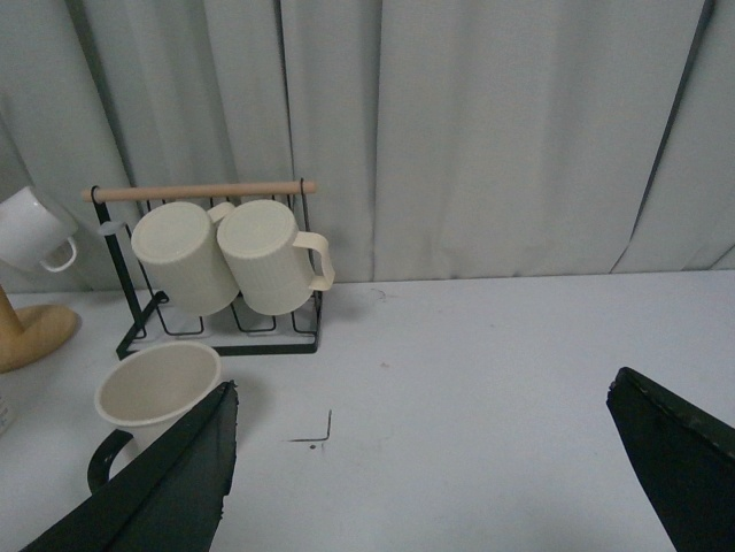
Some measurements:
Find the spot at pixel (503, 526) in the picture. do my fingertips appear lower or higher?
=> In the picture, the fingertips appear higher than the spot at pixel (503, 526).
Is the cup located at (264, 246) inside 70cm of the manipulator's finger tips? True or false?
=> true
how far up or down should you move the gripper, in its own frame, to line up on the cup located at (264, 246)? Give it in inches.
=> Shift 4.3in down.
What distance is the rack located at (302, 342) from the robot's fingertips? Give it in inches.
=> About 17.0in.
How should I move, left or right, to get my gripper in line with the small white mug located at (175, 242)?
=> From what I can see, left.
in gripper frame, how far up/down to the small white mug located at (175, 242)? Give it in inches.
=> Go 4.2in down.
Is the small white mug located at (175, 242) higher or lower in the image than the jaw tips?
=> The small white mug located at (175, 242) is higher in the image.
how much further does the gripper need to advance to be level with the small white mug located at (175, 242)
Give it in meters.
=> 0.299m or so.
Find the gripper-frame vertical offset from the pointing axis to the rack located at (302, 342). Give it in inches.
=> The gripper should go 9.9in down.
